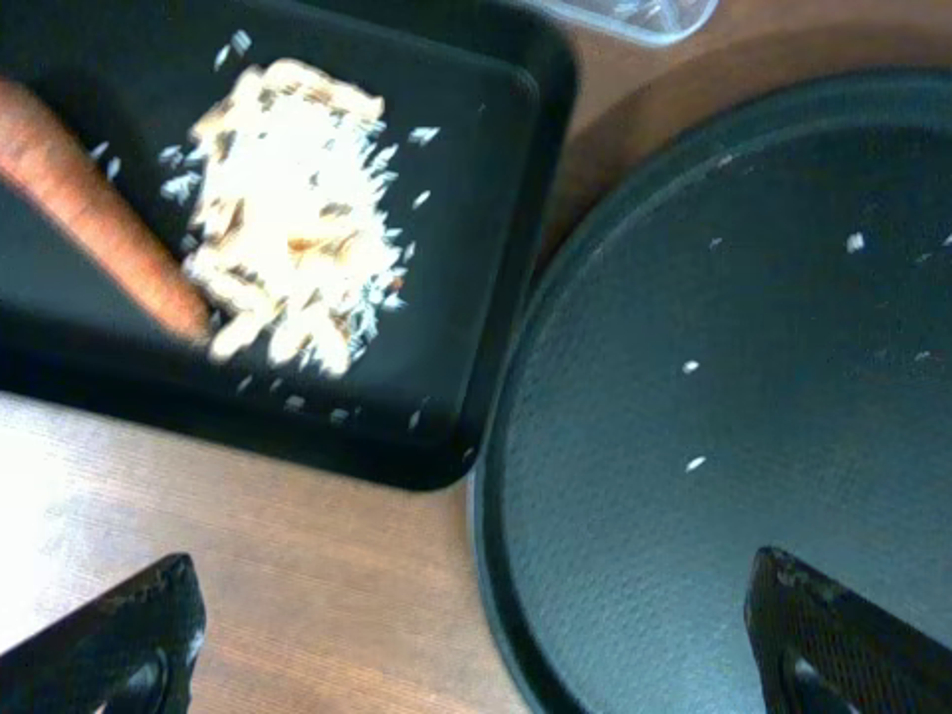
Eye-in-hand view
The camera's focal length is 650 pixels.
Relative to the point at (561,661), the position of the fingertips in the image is higher.
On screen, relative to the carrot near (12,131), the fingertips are lower.
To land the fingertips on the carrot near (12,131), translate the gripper 17.1 centimetres left, 4.4 centimetres up and 17.5 centimetres forward.
